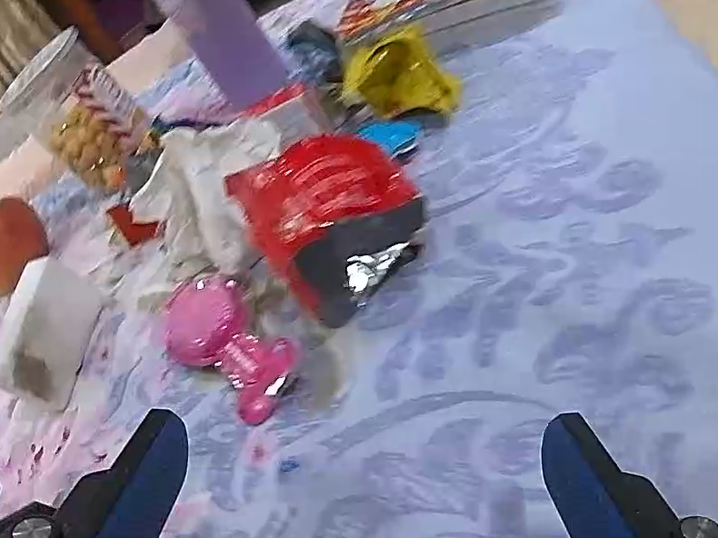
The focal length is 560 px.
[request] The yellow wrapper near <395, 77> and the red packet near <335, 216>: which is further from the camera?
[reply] yellow wrapper
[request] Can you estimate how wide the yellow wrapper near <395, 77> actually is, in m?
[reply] 0.054
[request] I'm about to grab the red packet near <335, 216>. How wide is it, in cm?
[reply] 5.9
